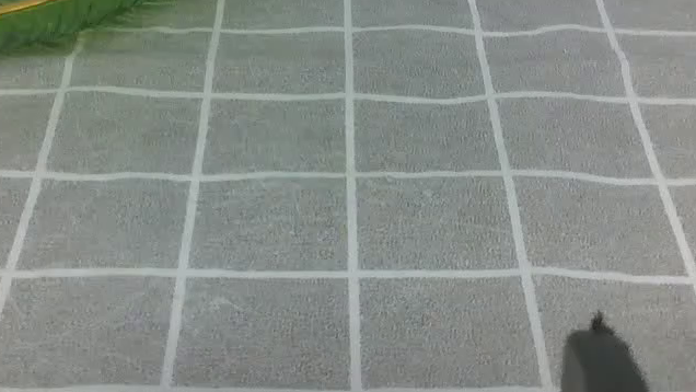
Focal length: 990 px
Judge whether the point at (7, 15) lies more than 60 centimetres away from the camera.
no
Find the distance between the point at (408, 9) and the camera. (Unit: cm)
approximately 36.5 centimetres
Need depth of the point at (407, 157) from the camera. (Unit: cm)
approximately 30.8 centimetres
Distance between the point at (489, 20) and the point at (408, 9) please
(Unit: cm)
approximately 3.0 centimetres
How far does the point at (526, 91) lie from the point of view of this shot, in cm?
approximately 33.3 centimetres
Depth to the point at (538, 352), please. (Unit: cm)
approximately 25.7 centimetres
